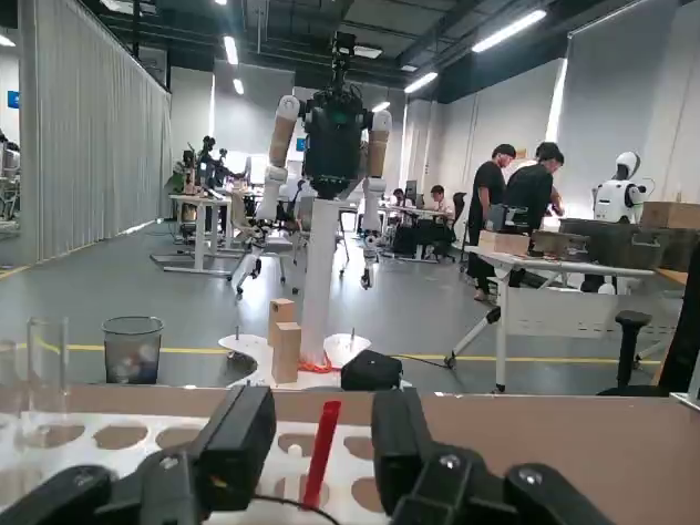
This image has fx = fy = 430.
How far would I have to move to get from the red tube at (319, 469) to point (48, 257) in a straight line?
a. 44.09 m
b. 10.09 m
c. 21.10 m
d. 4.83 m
d
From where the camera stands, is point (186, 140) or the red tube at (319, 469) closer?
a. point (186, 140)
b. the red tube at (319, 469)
b
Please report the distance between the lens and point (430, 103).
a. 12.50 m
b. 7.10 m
b
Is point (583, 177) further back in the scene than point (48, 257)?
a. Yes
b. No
a
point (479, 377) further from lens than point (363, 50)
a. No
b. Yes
a
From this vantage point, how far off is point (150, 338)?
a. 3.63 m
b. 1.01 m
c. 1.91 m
c
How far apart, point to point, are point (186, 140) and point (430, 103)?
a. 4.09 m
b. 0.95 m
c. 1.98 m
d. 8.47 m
a
